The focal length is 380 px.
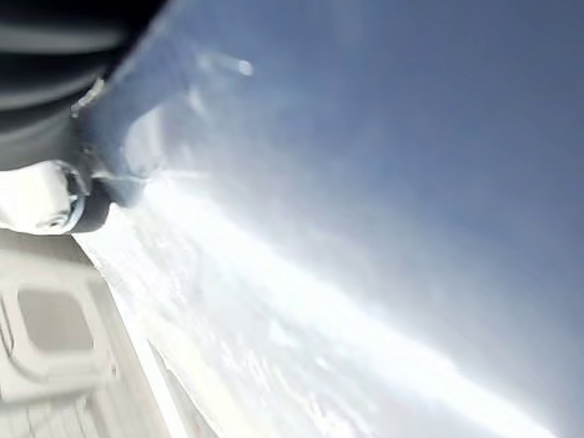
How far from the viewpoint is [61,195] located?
0.340 feet

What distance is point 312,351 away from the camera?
7.6cm

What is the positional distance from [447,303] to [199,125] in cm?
5.2

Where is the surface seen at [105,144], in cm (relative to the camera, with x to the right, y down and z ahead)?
(-4.7, -1.9, 9.2)

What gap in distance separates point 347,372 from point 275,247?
0.027 metres

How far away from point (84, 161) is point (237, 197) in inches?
2.22

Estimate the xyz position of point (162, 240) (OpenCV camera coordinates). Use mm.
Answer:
(-33, 5, 95)

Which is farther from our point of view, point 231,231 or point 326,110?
point 231,231

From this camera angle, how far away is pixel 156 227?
95 mm

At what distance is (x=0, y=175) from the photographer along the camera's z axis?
0.092 m

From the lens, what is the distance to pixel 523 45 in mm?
35

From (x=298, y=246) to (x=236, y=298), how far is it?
0.089 feet

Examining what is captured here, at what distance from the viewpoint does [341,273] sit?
2.43 inches

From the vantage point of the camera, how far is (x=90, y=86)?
78mm

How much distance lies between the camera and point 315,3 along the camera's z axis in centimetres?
4.4

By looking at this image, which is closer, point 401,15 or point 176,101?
point 401,15

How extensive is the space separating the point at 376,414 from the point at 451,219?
1.78 inches

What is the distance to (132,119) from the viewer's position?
0.264 feet

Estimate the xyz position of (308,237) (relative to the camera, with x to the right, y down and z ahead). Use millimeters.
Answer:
(3, 3, 62)

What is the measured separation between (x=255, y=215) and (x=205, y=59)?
28 millimetres
